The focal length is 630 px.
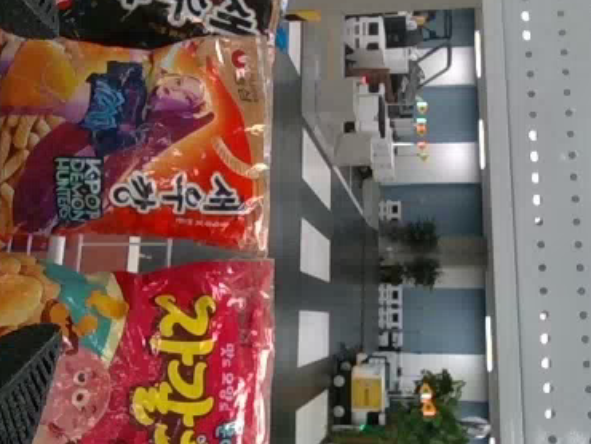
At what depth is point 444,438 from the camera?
275.23 inches

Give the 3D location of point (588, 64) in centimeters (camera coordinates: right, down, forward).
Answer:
(21.6, -11.6, 45.2)

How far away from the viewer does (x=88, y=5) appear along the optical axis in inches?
18.10

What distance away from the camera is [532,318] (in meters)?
0.431

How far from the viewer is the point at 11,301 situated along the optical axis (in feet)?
1.254

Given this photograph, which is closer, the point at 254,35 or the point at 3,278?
the point at 3,278

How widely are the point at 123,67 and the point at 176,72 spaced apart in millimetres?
37

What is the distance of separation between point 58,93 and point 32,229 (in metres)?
0.098

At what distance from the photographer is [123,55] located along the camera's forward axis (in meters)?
0.447

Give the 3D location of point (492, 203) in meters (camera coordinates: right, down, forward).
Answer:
(0.141, -0.013, 0.448)

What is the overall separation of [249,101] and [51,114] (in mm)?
141

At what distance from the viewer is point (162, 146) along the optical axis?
0.445 m

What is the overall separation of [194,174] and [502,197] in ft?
0.721

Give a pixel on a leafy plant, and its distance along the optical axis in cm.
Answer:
(427, 438), 699.6 cm

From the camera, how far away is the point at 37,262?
413mm

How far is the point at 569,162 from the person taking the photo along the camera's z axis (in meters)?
0.444
